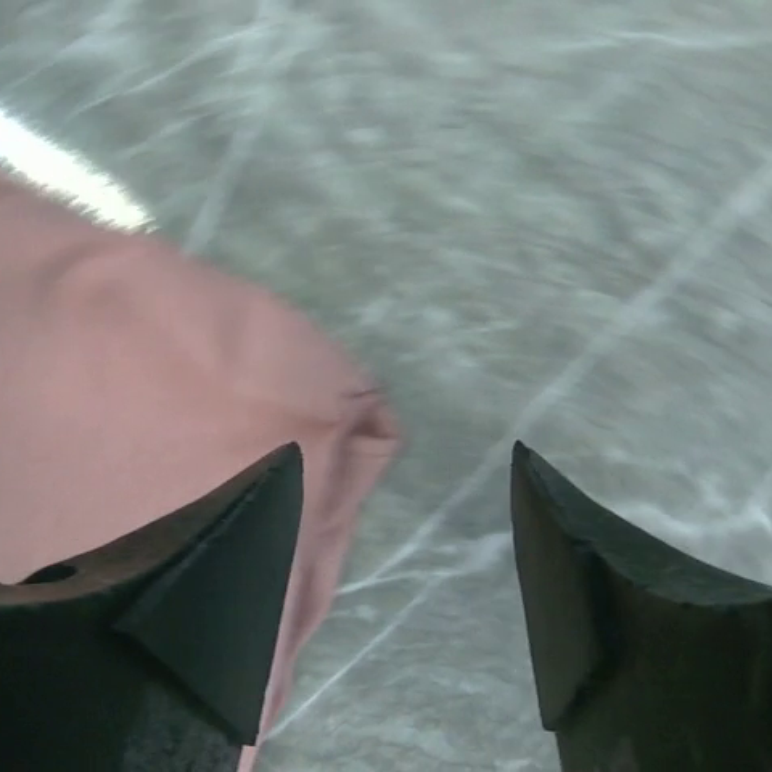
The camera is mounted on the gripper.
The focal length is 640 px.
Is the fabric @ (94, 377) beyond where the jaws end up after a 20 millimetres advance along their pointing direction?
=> Yes.
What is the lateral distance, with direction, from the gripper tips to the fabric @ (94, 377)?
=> 0.094 metres left.
